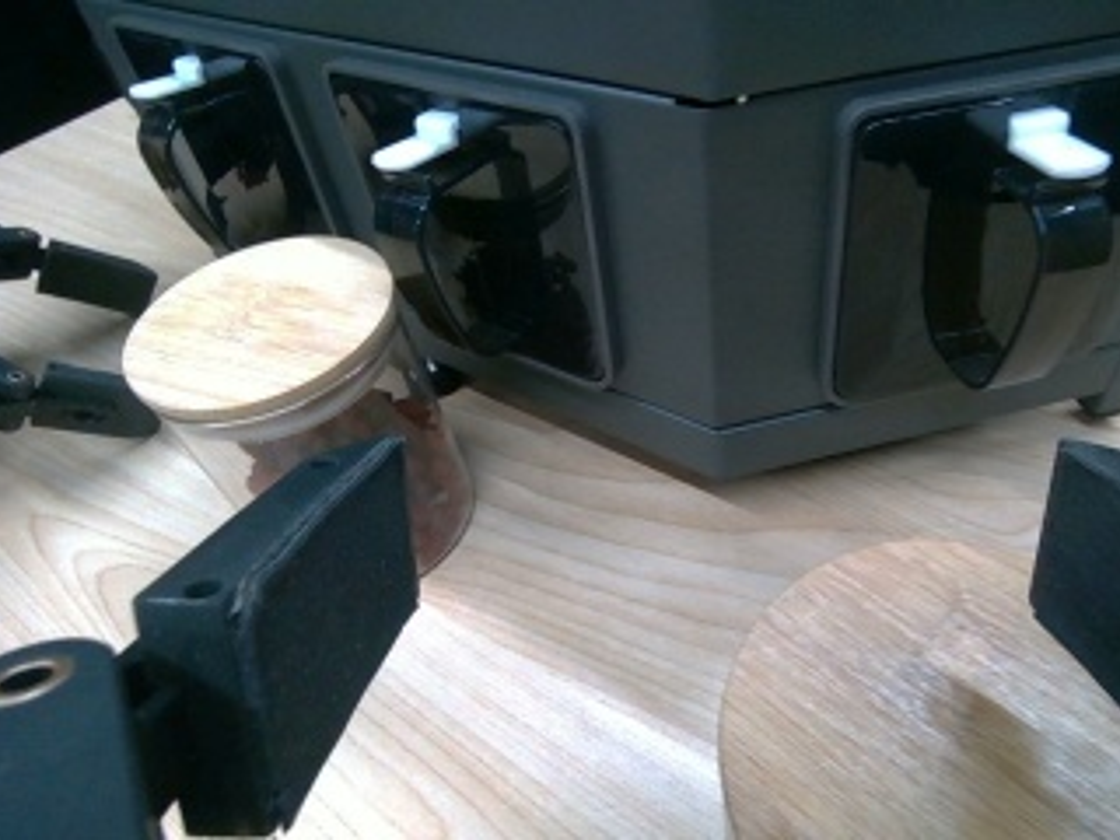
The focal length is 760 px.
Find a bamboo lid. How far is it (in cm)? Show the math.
Location: (274, 323)
Edge pixels: (127, 381), (389, 282)
Apparent size = √((389 − 127)² + (381 − 282)²) = 280 px
Real size ≈ 6.4 cm
Distance from the camera = focal length × real size ÷ apparent size = 760 × 6.4 ÷ 280 = 17.4 cm
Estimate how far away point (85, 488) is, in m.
0.274
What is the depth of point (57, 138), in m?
0.491
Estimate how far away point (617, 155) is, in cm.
16.6
